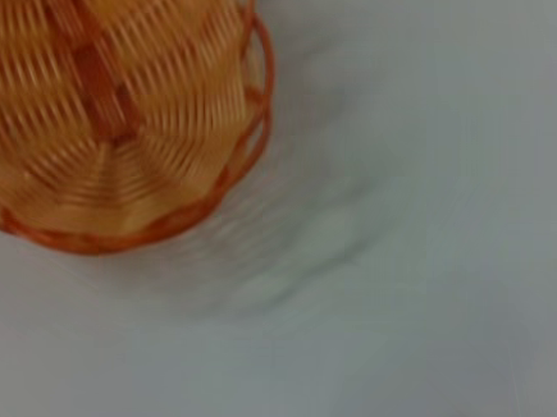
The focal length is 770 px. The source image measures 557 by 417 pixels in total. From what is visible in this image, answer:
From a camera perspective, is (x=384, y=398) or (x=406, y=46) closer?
(x=384, y=398)

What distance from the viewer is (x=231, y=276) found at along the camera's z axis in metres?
0.266

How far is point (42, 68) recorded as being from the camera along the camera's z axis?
285 millimetres

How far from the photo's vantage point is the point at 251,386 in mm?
252

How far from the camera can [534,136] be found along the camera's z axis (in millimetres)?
286

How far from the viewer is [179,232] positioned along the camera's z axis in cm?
23.1

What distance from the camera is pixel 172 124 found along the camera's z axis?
27.3 cm

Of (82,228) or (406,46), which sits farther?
(406,46)

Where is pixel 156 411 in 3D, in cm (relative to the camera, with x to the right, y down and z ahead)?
(-3.9, 6.6, 24.9)

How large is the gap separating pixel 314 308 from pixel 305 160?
2.19 inches

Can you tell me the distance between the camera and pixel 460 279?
0.872 ft

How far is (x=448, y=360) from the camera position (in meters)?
0.255

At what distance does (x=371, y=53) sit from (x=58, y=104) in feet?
0.388

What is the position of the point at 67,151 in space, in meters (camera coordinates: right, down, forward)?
(-0.074, -0.020, 0.271)

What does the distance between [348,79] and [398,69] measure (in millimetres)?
19

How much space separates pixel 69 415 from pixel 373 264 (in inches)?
4.43

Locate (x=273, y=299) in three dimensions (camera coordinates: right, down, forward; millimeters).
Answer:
(-2, 31, 263)

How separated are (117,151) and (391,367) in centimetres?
12.0

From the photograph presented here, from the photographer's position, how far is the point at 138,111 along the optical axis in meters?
0.279

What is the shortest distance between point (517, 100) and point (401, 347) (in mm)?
104

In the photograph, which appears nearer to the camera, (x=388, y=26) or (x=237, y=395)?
(x=237, y=395)
